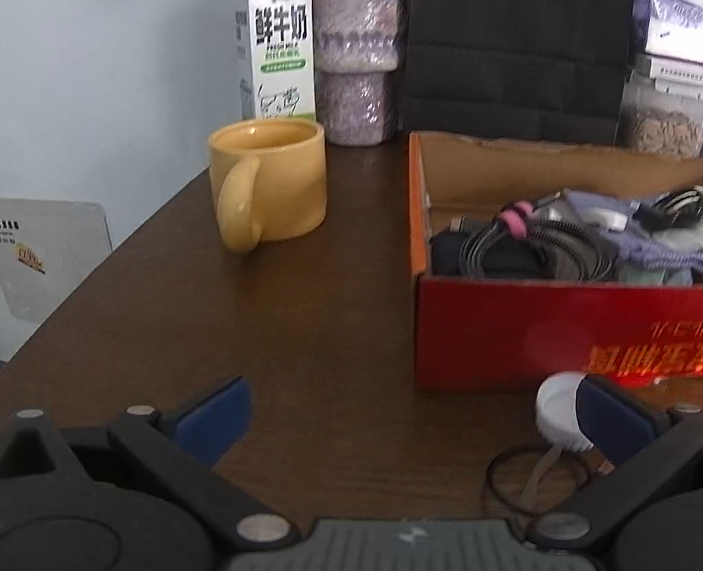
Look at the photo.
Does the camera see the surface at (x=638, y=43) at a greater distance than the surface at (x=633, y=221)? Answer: Yes.
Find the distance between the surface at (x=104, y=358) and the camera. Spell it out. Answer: Two hundred eighty-five millimetres.
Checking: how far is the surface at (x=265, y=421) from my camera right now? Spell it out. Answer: Two hundred forty-six millimetres.
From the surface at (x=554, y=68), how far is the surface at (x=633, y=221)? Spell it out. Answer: Two hundred eighty-three millimetres.
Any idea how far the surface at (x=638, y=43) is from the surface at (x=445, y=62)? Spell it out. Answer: Two hundred twenty-five millimetres.
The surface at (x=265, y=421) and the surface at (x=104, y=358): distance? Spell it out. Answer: One hundred seventeen millimetres.
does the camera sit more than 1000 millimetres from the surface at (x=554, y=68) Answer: No.
